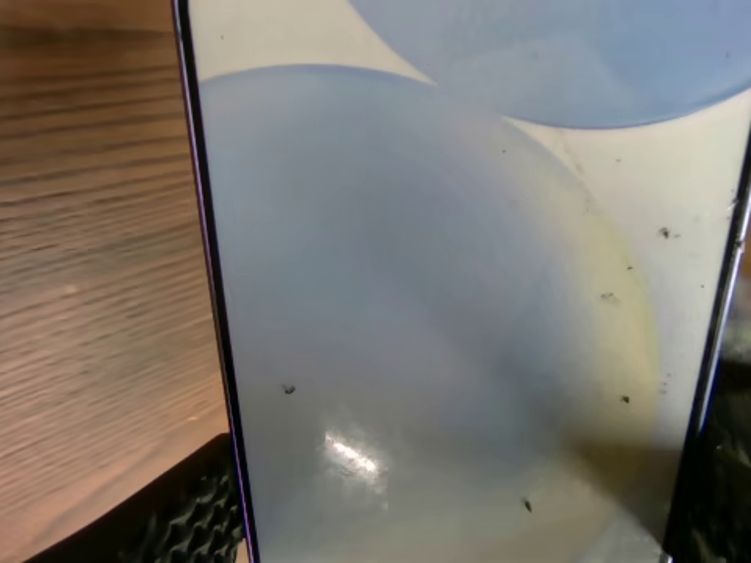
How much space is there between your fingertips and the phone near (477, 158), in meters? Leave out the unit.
0.058
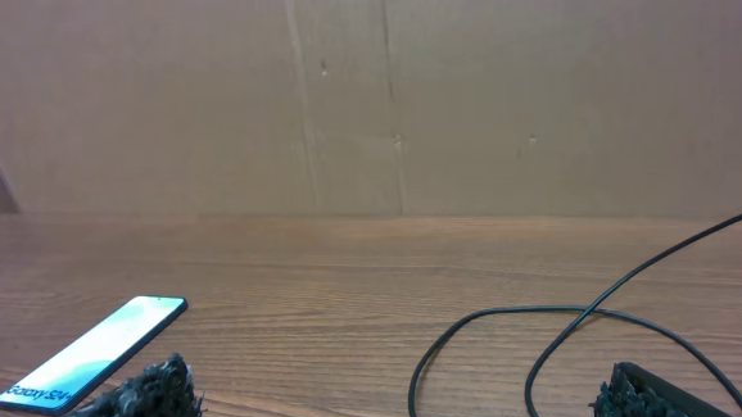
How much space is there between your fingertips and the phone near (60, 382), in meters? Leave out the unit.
0.421
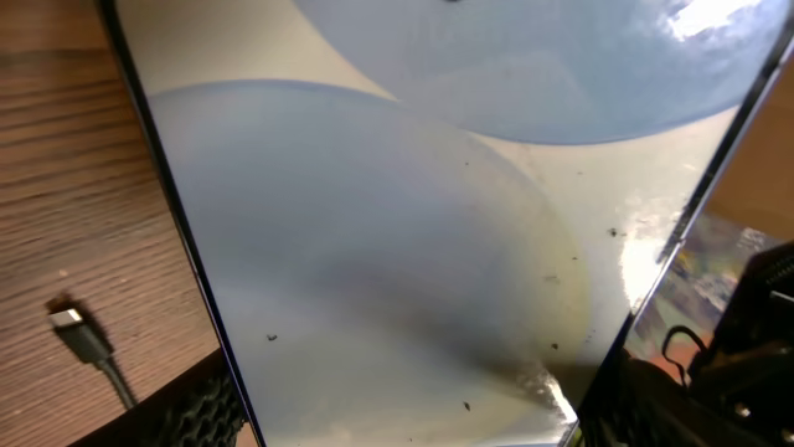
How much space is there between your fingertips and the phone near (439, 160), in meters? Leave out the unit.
0.062
